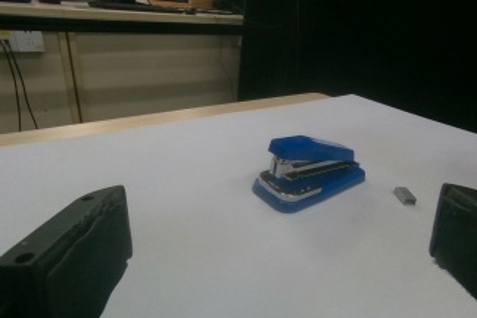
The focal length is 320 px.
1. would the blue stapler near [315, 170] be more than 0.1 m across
no
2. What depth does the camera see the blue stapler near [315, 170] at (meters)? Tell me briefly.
The blue stapler near [315, 170] has a depth from the camera of 0.330 m.
